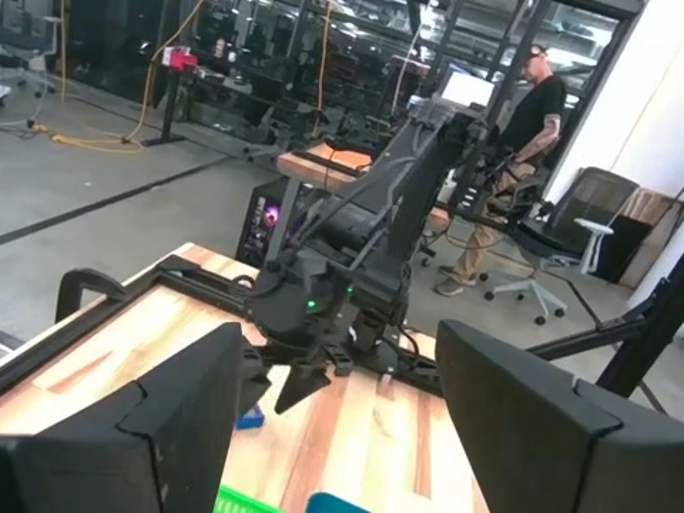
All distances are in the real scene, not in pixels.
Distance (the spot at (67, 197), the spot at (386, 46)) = 3.02 metres
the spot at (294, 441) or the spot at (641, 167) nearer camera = the spot at (294, 441)
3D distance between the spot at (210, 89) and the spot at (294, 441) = 4.99 metres
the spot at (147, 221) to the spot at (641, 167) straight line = 4.07 metres
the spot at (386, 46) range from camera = 4.27 metres
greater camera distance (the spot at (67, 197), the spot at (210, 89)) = the spot at (210, 89)
